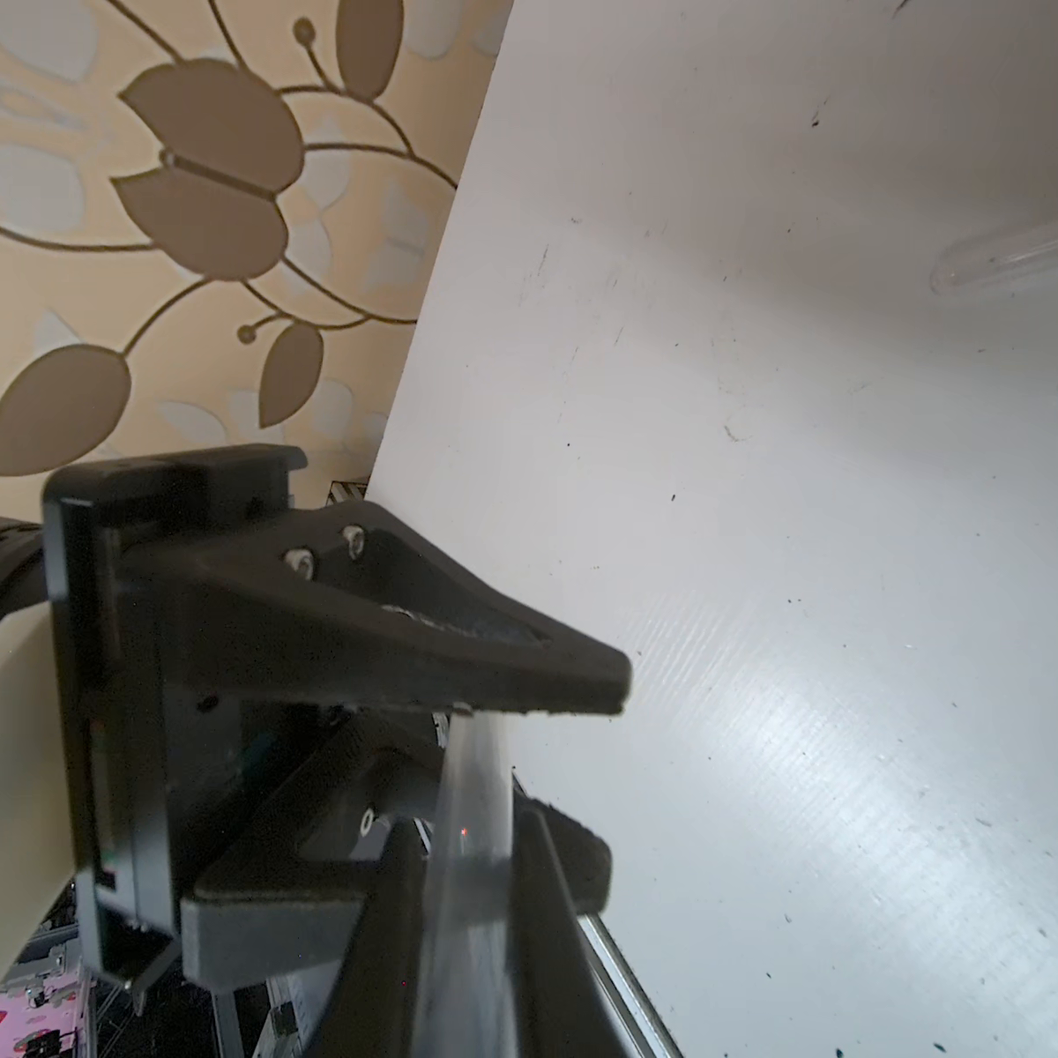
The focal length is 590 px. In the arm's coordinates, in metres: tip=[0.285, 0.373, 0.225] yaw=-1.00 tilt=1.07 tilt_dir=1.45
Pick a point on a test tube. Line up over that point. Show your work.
Test tube: pixel (1002, 255)
Going straight down, the gripper lands at: (929, 714)
Offset right in the picture ≈ 0.035 m
Offset up in the picture ≈ 0.150 m
Picture right, in the arm's axes = (cos(yaw), sin(yaw)) = (cos(-1.00), sin(-1.00)) = (0.540, -0.841)
Picture up, in the arm's axes = (-sin(yaw), cos(yaw)) = (0.841, 0.540)
Move = offset right * picture right + offset up * picture up = 0.035 * (0.540, -0.841) + 0.150 * (0.841, 0.540) = (0.145, 0.052) m
Goal = tip + move = (0.285, 0.373) + (0.145, 0.052) = (0.430, 0.425) m
Distance to move = sqrt(0.145^2 + 0.052^2) = 0.154 m
Lined up to begin with (within 0.02 m)? 0.154 >= 0.02, so no
